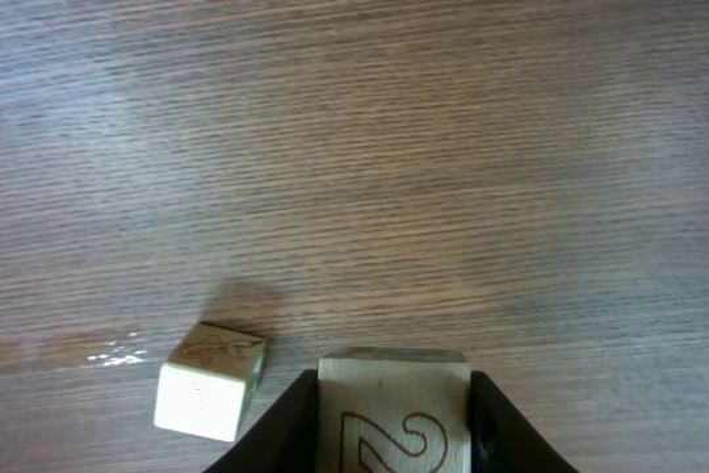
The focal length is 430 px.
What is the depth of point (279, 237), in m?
0.17
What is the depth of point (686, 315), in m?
0.18
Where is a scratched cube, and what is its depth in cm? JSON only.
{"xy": [210, 368], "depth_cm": 15.3}
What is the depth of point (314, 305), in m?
0.18
